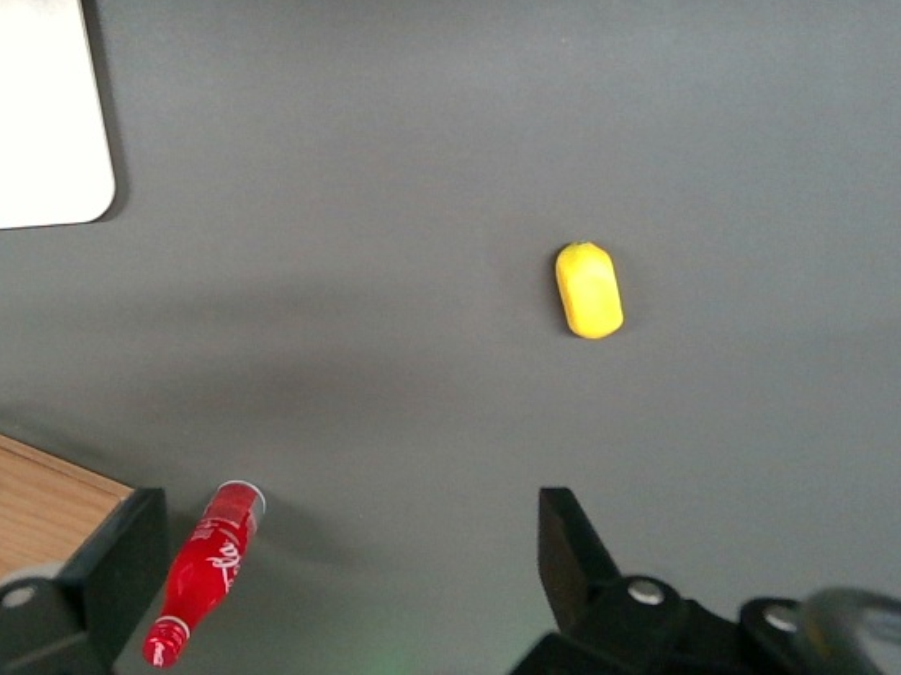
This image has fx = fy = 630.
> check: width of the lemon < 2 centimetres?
No.
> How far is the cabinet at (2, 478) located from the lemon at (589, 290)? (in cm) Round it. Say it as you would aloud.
Fifty-five centimetres.
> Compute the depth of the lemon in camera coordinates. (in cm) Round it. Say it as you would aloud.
Fifty centimetres.
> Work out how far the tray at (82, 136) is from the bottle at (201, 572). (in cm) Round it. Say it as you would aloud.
Thirty-eight centimetres.
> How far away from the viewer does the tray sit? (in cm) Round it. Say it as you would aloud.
Fifty-four centimetres.
